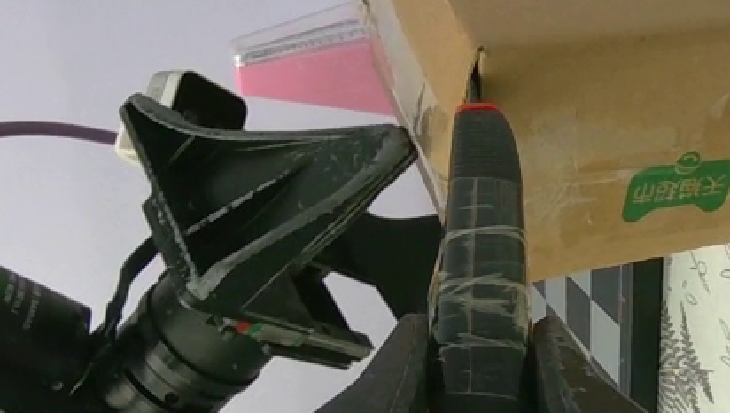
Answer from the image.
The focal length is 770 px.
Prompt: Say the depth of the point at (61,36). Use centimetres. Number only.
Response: 93.4

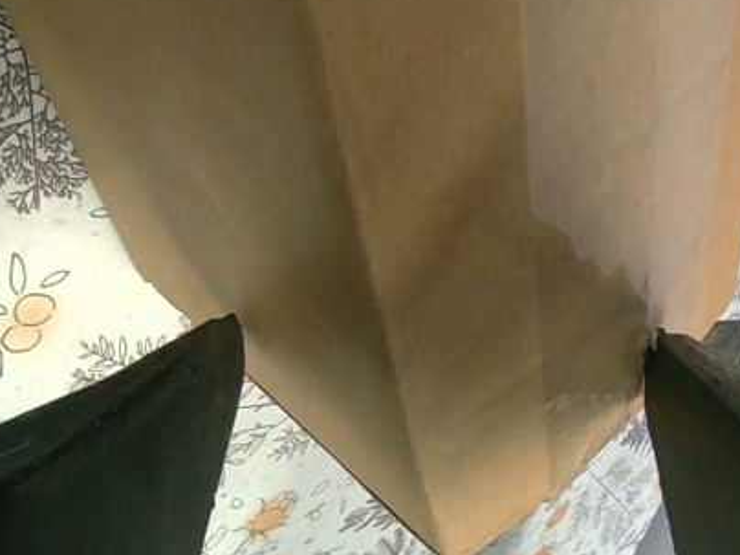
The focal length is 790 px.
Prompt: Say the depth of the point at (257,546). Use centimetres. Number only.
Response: 30.7

